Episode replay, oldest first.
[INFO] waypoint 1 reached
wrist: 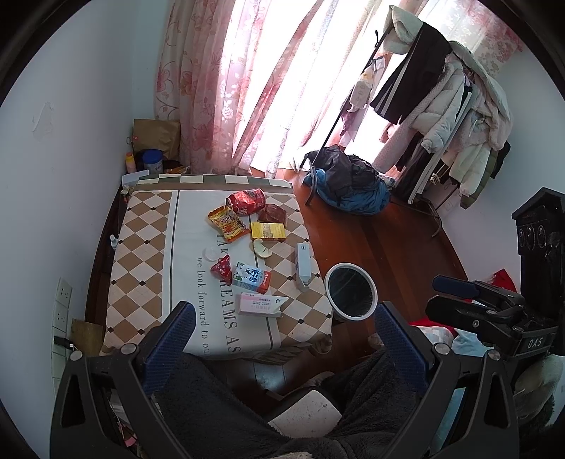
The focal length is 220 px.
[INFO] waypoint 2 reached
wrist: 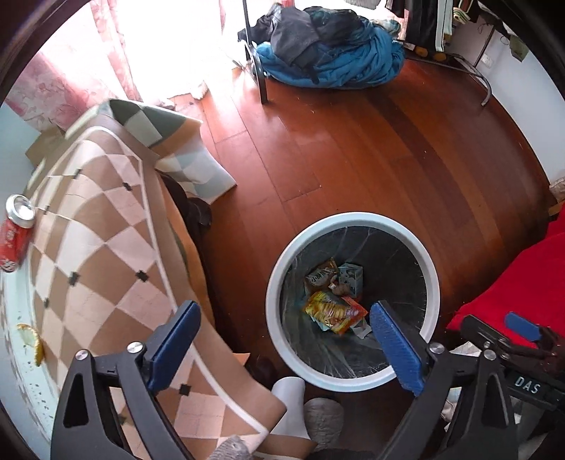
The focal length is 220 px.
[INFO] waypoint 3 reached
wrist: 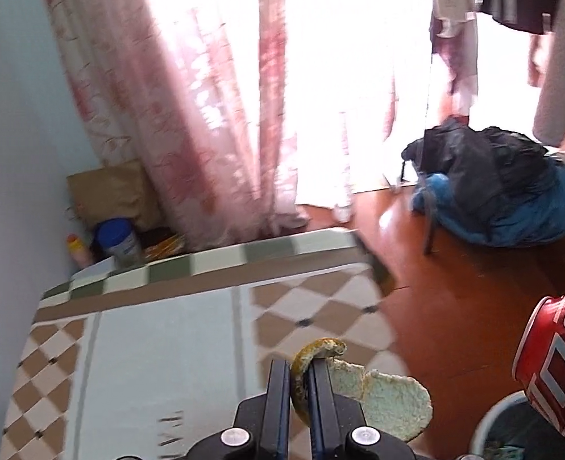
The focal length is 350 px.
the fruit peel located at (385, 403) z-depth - 13.0cm
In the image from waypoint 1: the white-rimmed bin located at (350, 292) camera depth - 92.8cm
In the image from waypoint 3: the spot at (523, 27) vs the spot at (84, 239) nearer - the spot at (523, 27)
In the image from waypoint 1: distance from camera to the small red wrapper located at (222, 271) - 48.1cm
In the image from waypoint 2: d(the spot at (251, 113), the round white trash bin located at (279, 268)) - 63.7cm
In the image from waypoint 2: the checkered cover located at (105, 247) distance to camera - 14.5cm
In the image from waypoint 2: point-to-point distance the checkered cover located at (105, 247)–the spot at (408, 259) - 37.4cm
